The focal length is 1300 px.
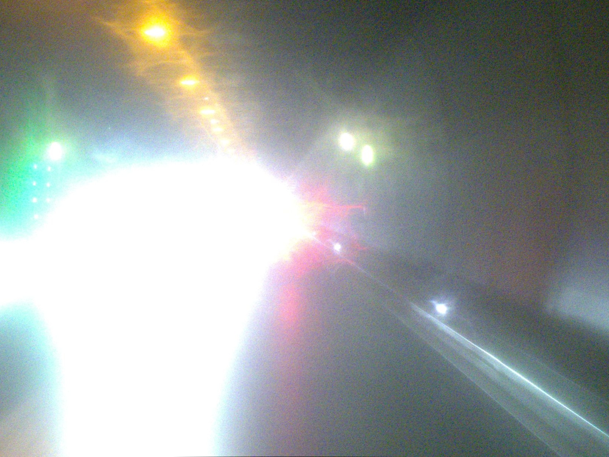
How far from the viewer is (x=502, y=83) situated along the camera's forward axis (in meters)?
19.7

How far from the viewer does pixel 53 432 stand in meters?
8.63

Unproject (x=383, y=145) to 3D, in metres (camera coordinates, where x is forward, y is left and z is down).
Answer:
(40.50, -2.45, -2.55)

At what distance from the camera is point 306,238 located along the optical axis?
85.3ft

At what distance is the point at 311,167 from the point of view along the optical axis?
85.1 ft

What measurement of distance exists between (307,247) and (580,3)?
1250cm

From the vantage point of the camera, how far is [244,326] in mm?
26017

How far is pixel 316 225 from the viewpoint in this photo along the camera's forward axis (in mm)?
26120

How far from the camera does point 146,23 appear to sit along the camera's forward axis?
25.4 m

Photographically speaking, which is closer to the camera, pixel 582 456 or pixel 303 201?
pixel 582 456

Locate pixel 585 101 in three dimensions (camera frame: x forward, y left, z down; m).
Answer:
(14.34, -3.07, -1.38)

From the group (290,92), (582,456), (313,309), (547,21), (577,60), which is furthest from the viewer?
(290,92)

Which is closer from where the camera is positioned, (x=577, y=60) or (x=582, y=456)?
(x=582, y=456)

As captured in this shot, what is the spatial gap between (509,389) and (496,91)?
9.94m

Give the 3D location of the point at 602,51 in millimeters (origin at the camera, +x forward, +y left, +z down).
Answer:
(13370, -3044, -1791)

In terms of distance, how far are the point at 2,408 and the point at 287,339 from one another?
16985 millimetres

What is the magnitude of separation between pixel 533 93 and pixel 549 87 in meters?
0.99

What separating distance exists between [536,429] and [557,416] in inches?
27.0

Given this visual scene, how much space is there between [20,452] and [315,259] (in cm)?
1812

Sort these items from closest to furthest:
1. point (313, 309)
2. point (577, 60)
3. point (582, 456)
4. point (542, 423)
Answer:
point (582, 456) < point (542, 423) < point (577, 60) < point (313, 309)

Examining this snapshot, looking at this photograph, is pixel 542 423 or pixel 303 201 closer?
pixel 542 423

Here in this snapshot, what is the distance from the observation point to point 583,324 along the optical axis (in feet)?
45.7

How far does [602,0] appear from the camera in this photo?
13.3 m
